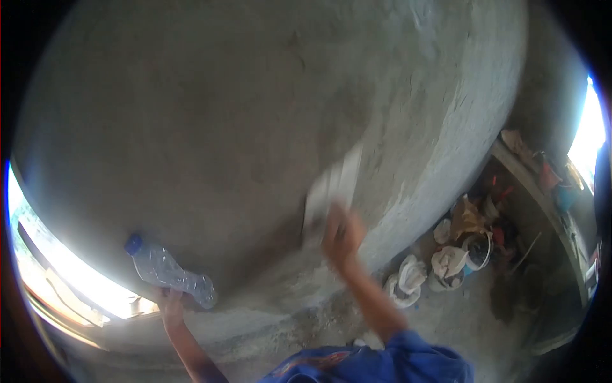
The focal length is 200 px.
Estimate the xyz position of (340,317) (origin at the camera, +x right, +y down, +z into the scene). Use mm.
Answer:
(225, 905, 1182)

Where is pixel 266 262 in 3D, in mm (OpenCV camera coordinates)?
(-89, 147, 382)

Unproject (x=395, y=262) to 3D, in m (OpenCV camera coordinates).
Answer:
(0.673, 0.553, 1.356)

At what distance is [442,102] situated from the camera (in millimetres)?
319

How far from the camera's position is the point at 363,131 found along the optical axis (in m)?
0.276

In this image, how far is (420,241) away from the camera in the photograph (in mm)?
1541

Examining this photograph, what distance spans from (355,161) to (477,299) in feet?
6.214

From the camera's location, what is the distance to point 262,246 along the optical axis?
34.1 centimetres

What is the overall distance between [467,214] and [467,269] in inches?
18.84

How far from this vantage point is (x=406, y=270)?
4.147 ft

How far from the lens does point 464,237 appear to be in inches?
48.24

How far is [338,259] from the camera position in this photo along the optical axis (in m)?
0.336

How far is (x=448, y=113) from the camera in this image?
361 mm

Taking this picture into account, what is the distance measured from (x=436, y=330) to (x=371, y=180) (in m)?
1.508

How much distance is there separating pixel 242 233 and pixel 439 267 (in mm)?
1439

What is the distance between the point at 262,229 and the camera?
311mm

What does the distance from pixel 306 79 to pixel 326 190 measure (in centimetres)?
18.1

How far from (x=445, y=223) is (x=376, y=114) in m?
1.726
